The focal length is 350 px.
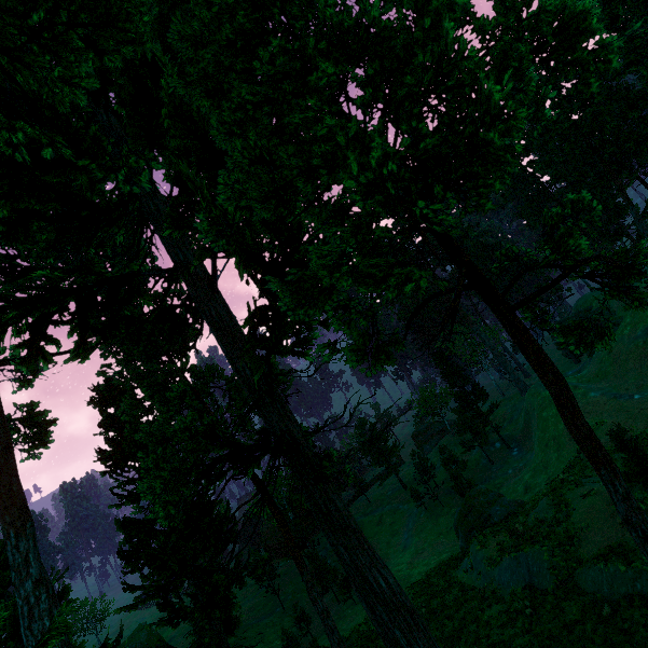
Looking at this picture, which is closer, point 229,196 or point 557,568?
point 229,196

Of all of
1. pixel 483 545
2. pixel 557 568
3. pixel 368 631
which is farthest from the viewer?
pixel 368 631

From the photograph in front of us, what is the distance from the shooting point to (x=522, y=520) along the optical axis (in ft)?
75.7

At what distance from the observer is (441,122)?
610 cm

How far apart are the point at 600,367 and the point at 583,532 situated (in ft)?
99.9

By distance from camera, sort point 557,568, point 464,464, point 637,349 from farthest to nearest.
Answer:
1. point 464,464
2. point 637,349
3. point 557,568

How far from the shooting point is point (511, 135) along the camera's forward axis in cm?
447

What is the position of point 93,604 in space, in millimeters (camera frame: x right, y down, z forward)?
(-41576, 50441, 61924)

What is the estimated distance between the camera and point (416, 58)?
18.7ft

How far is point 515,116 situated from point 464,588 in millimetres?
28345

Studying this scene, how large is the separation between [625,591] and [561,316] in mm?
75528

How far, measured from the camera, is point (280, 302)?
29.8 ft

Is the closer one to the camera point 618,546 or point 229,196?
point 229,196

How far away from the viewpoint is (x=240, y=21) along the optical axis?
7845mm

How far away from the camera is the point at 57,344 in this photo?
699 inches

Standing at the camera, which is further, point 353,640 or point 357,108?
point 353,640

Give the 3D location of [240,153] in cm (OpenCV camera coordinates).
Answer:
(-176, -360, 730)

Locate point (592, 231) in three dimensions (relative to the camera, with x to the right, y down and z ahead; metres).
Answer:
(46.08, -15.94, 59.41)

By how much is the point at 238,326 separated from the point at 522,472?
39.5m

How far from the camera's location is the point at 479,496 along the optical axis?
91.8 ft

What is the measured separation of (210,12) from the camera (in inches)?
339

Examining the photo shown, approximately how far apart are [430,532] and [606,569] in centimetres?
3123

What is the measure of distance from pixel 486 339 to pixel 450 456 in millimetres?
21665
